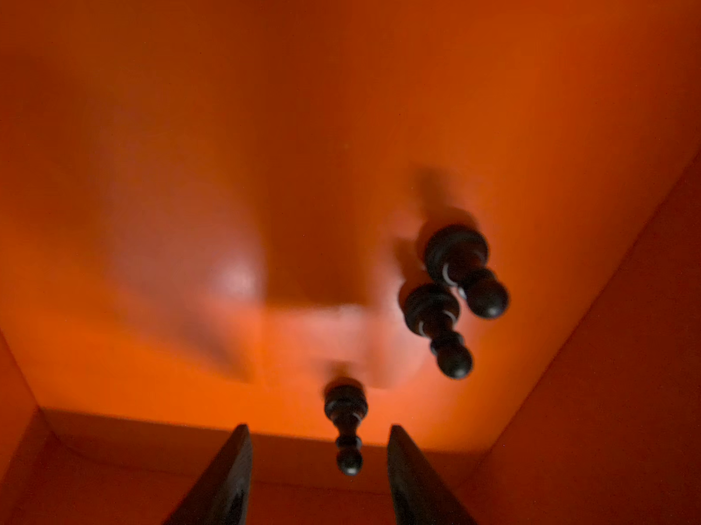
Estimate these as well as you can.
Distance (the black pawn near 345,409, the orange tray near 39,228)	103 mm.
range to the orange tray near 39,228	71 mm.
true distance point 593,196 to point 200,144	95 mm.
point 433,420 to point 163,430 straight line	108 mm.
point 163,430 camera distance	112 mm.
